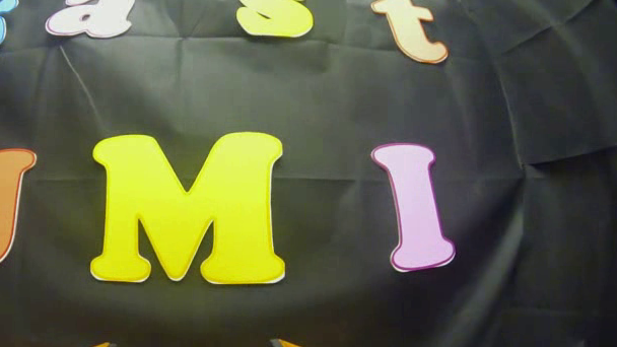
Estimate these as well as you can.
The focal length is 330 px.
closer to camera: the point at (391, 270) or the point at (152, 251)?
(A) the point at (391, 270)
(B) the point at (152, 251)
(B) the point at (152, 251)

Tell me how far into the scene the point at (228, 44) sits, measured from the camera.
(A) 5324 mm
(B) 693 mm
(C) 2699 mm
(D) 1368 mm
(B) 693 mm

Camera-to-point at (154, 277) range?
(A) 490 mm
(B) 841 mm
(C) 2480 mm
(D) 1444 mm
(A) 490 mm

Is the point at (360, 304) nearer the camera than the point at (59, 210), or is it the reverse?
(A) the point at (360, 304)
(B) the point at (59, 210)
(B) the point at (59, 210)

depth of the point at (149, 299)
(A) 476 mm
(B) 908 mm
(A) 476 mm

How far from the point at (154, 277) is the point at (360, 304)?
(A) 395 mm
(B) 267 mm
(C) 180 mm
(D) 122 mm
(A) 395 mm

